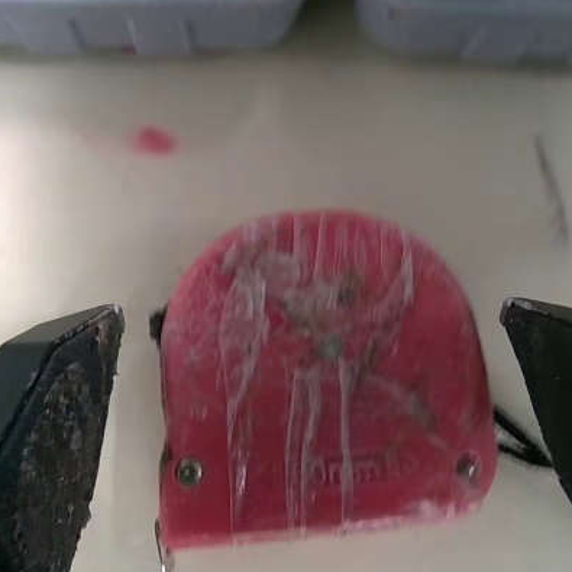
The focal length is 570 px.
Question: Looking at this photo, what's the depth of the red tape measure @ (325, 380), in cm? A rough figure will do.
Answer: 9 cm

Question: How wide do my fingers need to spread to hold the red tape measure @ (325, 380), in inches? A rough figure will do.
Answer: 2 in

